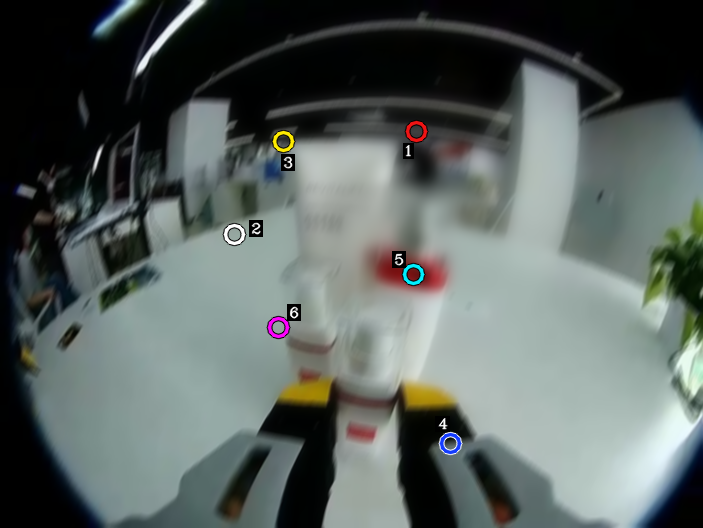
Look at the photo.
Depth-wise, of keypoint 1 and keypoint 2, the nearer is keypoint 2.
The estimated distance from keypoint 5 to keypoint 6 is 7.8 in.
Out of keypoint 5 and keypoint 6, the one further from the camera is keypoint 6.
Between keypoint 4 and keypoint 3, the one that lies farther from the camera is keypoint 3.
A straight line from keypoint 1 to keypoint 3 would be 129.9 in long.
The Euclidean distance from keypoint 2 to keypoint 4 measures 25.4 in.
